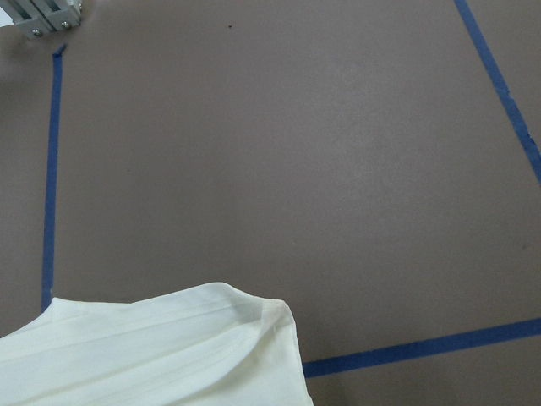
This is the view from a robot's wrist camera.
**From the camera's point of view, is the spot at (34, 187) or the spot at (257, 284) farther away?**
The spot at (34, 187).

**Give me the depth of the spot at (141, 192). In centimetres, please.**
Around 33.7 centimeters.

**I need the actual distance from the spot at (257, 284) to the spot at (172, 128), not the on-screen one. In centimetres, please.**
Around 16.5 centimeters.

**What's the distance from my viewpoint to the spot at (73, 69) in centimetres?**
Around 40.3 centimeters.

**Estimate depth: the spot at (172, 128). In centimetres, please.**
Around 35.7 centimeters.

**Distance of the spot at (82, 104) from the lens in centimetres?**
Around 38.4 centimeters.

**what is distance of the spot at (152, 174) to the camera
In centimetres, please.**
Around 34.2 centimeters.

